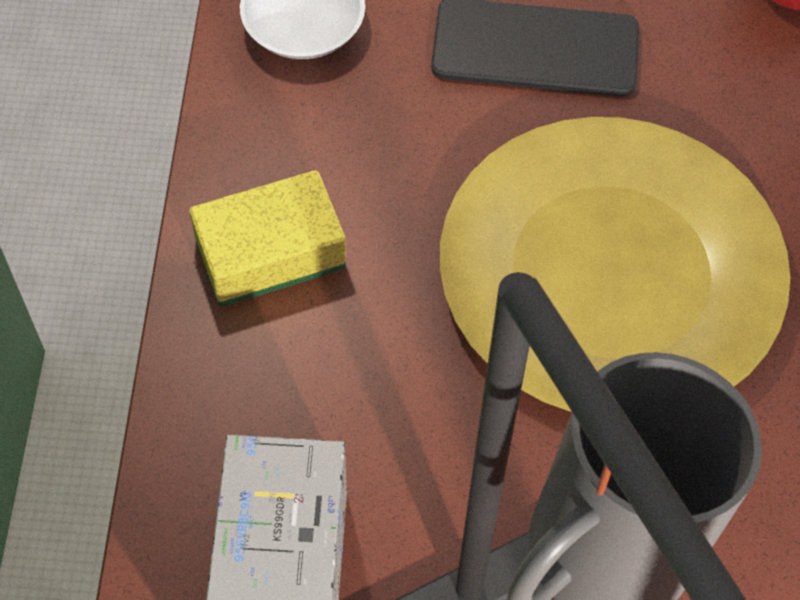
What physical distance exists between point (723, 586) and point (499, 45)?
2.097 ft

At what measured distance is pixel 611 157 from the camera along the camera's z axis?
1031 mm

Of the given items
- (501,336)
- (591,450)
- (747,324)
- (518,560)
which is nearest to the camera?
(501,336)

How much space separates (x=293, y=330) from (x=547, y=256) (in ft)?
0.576

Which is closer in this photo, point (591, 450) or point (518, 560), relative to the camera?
point (591, 450)

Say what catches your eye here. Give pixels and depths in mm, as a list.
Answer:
- phone [536, 47]: 1079 mm
- plate [620, 246]: 1005 mm

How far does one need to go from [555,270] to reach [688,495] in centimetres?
33.7

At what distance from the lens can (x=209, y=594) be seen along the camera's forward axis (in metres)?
0.808

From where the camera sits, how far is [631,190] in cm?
102.6

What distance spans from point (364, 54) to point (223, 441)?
12.37 inches

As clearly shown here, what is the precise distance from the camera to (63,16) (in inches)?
87.88

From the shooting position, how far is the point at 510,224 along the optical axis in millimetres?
1008

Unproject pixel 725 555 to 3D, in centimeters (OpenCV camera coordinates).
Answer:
(19.6, 15.4, 90.6)

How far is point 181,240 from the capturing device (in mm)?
1007

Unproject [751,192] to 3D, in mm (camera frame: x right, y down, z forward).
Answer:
(236, -72, 1012)

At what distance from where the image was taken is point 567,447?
600 millimetres

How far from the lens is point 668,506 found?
519 mm

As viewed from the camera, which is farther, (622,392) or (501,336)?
(622,392)
